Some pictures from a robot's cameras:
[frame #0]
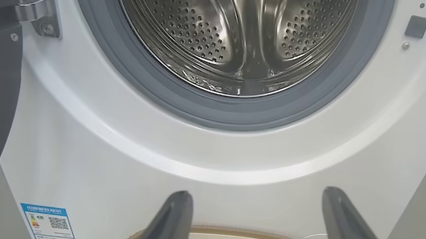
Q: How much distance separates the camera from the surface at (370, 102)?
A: I'd estimate 14.9 inches.
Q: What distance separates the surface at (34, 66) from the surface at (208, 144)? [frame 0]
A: It's about 8.2 inches.
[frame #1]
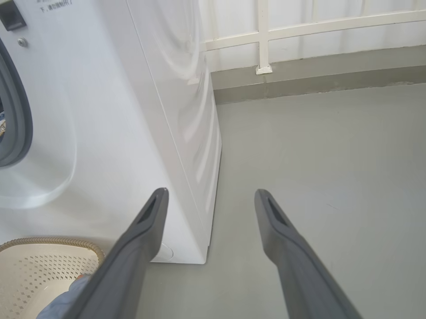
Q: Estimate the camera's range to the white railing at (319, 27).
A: The white railing at (319, 27) sits about 33.4 inches away.
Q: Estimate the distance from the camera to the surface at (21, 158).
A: The depth is 11.6 inches.
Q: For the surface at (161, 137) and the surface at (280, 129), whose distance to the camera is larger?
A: It's the surface at (280, 129).
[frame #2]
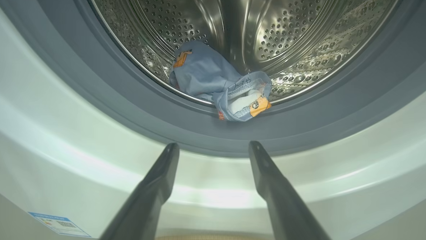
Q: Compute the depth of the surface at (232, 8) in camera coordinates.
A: 13.9 inches or so.
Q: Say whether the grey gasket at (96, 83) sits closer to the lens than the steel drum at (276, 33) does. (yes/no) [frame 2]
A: yes
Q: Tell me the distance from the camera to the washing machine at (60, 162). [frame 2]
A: I'd estimate 6.8 inches.
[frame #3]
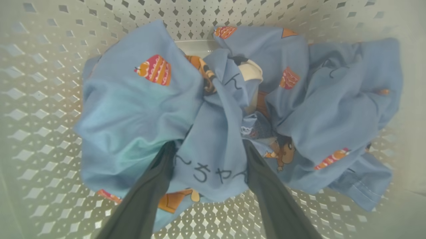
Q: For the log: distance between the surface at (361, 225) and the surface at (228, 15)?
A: I get 8.6 inches.
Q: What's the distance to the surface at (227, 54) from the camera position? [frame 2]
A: It's 16.5 inches away.
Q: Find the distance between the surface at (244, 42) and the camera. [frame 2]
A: Its depth is about 15.7 inches.
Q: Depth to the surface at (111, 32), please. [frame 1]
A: Roughly 6.7 inches from the viewpoint.
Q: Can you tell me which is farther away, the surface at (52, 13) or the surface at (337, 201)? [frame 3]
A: The surface at (337, 201), by depth.
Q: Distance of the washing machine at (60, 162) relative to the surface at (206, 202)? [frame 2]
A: Around 6.4 inches, point to point.
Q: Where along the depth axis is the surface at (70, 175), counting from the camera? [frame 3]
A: I'd estimate 5.6 inches.
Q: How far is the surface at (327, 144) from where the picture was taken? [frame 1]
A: Close to 25.5 inches.
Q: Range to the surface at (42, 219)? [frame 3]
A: It's 4.6 inches away.
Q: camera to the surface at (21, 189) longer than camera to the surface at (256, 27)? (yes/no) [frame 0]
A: yes
